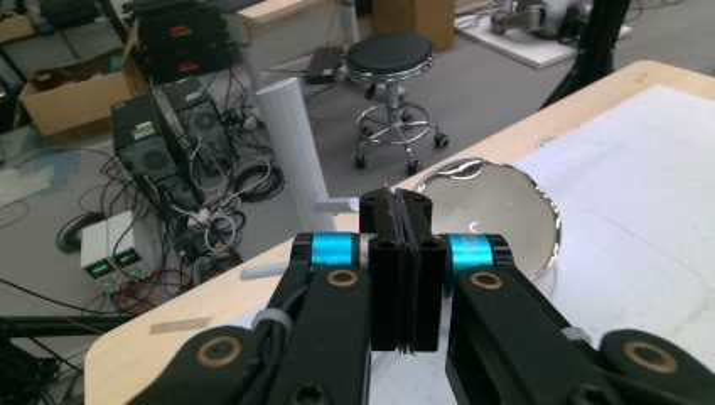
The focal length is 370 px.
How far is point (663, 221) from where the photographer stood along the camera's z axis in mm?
400

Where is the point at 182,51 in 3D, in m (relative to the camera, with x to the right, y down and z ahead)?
(-1.141, -0.987, 2.375)

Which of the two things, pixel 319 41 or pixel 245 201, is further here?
pixel 319 41

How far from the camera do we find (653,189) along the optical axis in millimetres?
435

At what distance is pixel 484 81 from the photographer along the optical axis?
201.6 cm

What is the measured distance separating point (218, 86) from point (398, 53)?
1519mm

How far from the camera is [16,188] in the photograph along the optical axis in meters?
1.817

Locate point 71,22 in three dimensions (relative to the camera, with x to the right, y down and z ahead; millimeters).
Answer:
(-1618, -1017, 2055)

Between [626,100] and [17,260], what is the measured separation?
203.8 cm

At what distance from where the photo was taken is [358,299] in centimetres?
6.6

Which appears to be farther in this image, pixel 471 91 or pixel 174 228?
pixel 471 91

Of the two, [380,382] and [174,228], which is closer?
[380,382]

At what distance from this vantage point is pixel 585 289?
13.97 inches

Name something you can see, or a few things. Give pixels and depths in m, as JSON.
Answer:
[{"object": "short side peg", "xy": [338, 205], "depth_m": 0.175}]

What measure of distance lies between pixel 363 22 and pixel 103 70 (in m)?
1.636

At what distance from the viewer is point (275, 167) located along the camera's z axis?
1651 mm

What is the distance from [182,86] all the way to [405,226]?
1.750 meters

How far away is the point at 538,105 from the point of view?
5.882 ft
